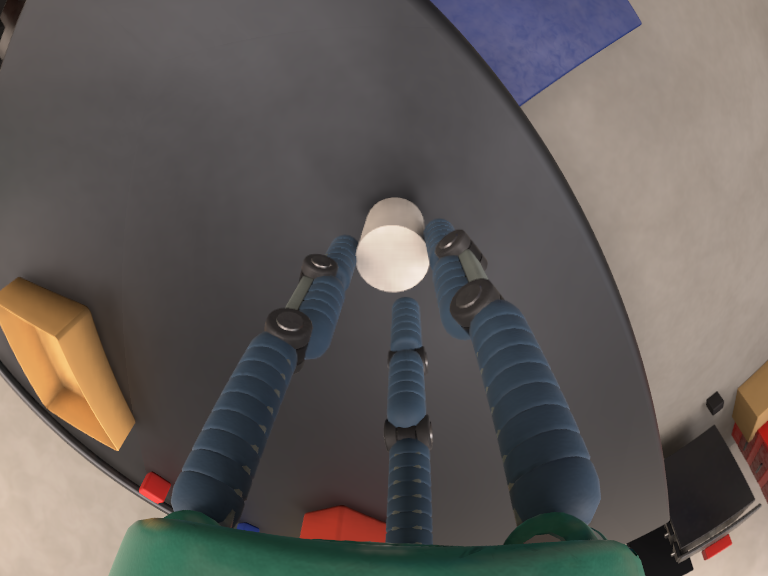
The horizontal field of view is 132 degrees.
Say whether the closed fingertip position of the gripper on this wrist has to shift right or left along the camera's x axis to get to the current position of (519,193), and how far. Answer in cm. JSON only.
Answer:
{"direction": "right", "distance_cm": 8.0}

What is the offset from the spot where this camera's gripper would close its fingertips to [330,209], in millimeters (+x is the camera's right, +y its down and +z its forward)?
(-41, -44, 42)

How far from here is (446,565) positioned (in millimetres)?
20

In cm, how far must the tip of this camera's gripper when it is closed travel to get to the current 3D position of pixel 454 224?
6.8

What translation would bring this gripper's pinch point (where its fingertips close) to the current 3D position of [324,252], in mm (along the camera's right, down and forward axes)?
(-47, -18, 58)

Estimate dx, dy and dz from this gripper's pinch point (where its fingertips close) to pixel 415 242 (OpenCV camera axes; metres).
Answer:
(0.009, -0.015, -0.011)

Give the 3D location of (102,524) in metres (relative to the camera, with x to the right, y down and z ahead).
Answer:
(-3.598, 3.023, 2.378)

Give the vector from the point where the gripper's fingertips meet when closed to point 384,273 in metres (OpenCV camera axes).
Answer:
(-0.006, -0.001, -0.002)

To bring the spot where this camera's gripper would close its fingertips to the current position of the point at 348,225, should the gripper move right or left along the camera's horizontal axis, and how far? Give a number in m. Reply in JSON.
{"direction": "left", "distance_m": 0.029}

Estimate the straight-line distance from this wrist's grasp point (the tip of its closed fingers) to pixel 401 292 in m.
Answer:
0.072

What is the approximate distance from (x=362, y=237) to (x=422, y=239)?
0.029 metres

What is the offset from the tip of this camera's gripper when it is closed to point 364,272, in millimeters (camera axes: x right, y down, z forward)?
(-16, -2, -1)

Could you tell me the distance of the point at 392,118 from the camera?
6.99 inches

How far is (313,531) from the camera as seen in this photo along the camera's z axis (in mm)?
417

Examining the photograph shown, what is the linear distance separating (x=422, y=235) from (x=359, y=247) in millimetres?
31

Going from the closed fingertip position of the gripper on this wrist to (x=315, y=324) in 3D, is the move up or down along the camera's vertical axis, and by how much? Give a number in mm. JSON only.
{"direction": "down", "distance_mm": 18}

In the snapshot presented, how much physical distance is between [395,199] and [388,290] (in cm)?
5.8

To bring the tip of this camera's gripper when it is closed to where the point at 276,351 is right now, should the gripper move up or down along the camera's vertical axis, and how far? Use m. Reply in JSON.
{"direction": "down", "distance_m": 0.024}

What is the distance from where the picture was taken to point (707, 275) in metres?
1.090

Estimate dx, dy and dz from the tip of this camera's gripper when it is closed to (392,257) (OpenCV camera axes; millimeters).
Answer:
(-2, -9, -6)
